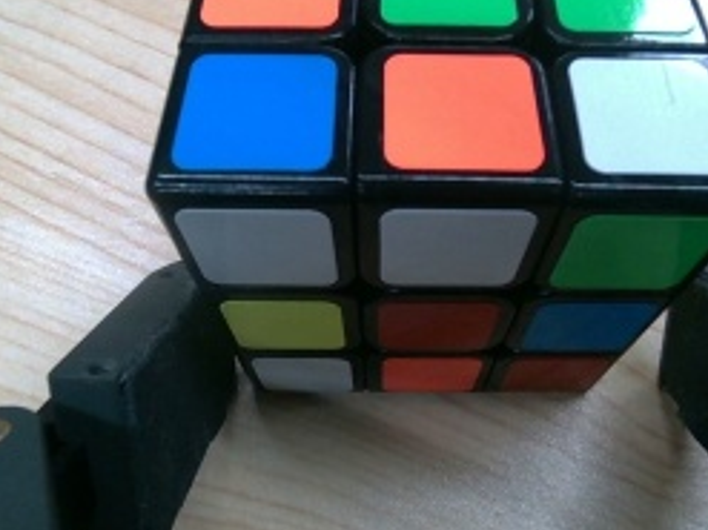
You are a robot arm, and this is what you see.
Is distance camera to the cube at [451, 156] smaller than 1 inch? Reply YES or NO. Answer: NO
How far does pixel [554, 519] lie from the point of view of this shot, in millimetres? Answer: 93 millimetres
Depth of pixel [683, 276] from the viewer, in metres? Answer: 0.059 metres
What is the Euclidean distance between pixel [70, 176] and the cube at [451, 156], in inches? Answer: 4.1 inches
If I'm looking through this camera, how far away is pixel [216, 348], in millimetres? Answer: 87 millimetres
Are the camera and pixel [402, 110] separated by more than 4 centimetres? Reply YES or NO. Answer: YES
